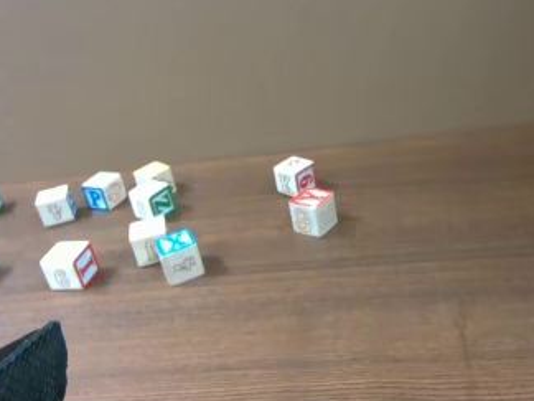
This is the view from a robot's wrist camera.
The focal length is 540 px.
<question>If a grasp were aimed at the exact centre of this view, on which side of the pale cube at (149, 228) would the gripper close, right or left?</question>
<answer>right</answer>
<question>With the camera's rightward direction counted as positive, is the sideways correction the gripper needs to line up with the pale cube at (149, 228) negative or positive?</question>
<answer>negative</answer>
